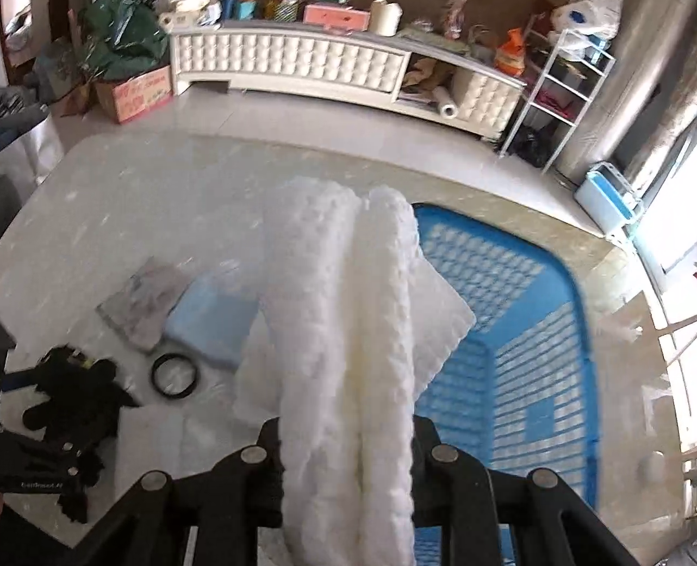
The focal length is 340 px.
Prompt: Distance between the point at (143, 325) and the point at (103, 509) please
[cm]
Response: 18.2 centimeters

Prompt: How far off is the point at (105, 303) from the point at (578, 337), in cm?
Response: 44.7 centimeters

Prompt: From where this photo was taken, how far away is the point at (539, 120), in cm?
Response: 152.2 centimeters

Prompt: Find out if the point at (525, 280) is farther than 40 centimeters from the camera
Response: no

